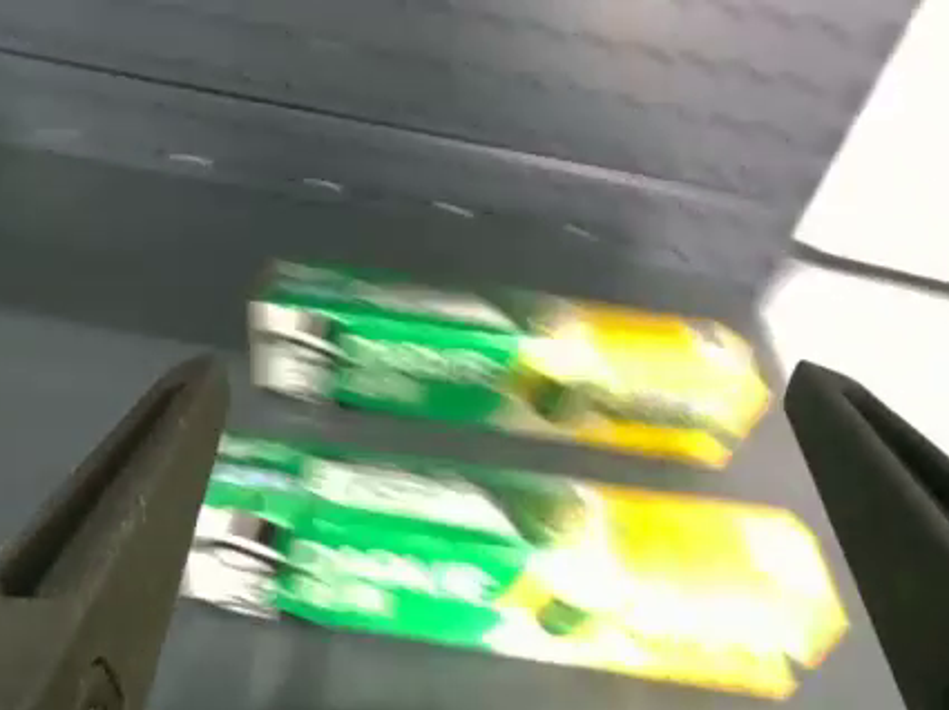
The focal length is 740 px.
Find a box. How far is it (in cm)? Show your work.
Position in the image: (650, 583)
Edges: (506, 656), (534, 475)
Size in the image = √((534 - 506)² + (656 - 475)²) = 183 px
True size ≈ 6.0 cm
Distance from the camera = focal length × true size / size in the image = 740 × 6.0 / 183 = 24.3 cm
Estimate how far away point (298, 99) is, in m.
0.374
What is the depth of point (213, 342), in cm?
32.2
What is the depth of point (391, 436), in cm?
30.0
